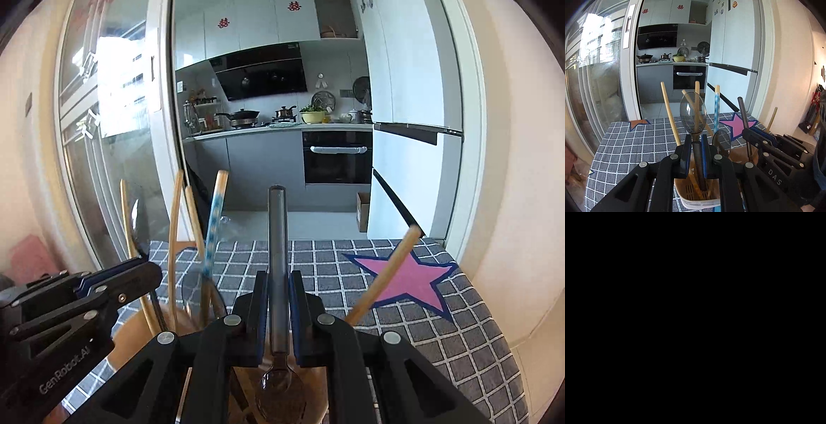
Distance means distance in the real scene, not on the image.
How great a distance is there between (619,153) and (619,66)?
1.106 feet

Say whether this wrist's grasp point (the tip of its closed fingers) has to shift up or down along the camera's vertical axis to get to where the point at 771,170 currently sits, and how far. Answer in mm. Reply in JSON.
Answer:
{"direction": "down", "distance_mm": 19}

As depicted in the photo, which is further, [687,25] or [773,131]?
[687,25]

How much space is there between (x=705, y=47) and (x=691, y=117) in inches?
93.75

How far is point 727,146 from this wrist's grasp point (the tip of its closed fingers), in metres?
0.056

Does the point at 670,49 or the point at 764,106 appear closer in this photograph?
the point at 764,106

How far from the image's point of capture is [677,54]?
169.1cm

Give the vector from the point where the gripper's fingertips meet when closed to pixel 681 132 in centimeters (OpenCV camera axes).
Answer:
(-5.7, 4.6, 25.2)

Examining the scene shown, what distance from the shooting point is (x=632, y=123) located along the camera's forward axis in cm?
39.4

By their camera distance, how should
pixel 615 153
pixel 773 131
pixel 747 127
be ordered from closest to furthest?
pixel 747 127 → pixel 615 153 → pixel 773 131

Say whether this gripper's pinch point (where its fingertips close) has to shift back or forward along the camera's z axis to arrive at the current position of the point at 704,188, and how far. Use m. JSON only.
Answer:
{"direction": "back", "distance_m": 0.034}

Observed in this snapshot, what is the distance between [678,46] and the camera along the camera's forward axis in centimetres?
184.7

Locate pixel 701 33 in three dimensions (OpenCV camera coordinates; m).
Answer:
(0.121, -1.759, 1.791)

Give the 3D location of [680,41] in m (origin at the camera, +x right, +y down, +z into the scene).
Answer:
(-0.343, -1.526, 1.800)

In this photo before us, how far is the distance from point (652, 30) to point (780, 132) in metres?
2.370

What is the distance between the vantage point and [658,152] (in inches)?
11.22

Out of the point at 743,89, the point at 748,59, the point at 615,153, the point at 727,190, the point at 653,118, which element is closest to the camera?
the point at 727,190

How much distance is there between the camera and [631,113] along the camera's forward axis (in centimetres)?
40.3

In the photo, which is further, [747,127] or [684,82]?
[684,82]

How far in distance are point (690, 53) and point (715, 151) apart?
232.1 cm

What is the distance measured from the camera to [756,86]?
53.9cm

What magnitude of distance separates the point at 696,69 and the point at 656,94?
0.875m

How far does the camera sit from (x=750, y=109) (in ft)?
1.988

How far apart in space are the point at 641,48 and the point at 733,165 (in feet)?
7.968

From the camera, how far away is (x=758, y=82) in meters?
0.526

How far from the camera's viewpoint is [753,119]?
19.23 inches

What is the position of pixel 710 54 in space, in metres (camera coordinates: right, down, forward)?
(0.183, -0.744, 1.147)
